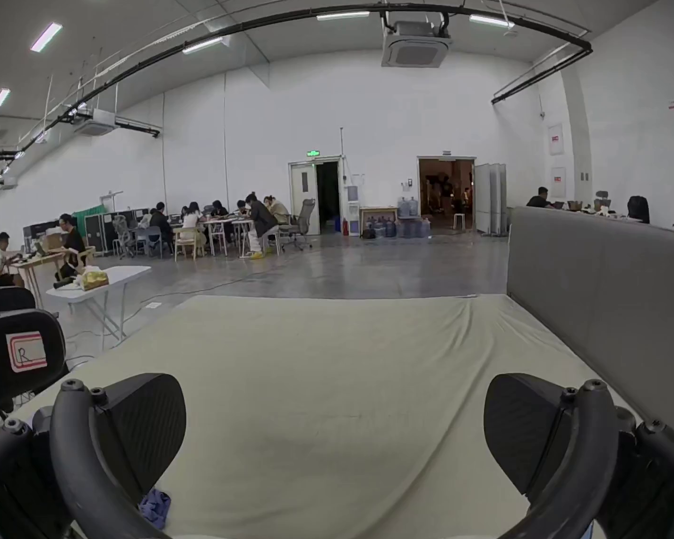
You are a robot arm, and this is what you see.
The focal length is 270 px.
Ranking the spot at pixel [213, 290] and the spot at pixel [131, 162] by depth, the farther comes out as the spot at pixel [131, 162].
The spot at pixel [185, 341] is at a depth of 3.6 feet.
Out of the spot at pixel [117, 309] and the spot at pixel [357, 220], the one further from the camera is the spot at pixel [357, 220].
